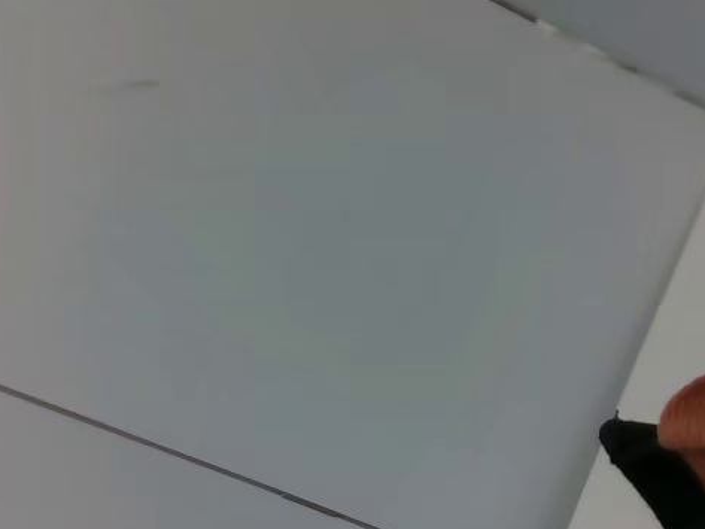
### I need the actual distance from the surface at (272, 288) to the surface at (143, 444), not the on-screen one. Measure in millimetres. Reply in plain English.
From the surface at (272, 288) to the surface at (143, 444) it is 148mm.

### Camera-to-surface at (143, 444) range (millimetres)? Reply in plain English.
The surface at (143, 444) appears at a camera distance of 663mm.

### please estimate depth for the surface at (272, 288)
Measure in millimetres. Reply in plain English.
The depth of the surface at (272, 288) is 678mm.

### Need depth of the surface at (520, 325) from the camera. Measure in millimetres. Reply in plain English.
The z-distance from the camera to the surface at (520, 325) is 715mm.

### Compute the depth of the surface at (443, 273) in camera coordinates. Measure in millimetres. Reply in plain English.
By my estimate, the surface at (443, 273) is 703mm from the camera.

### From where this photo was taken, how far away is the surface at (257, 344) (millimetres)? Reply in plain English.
The photo places the surface at (257, 344) at a depth of 677mm.

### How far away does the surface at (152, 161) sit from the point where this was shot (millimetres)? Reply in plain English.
In this image, the depth of the surface at (152, 161) is roughly 660mm.

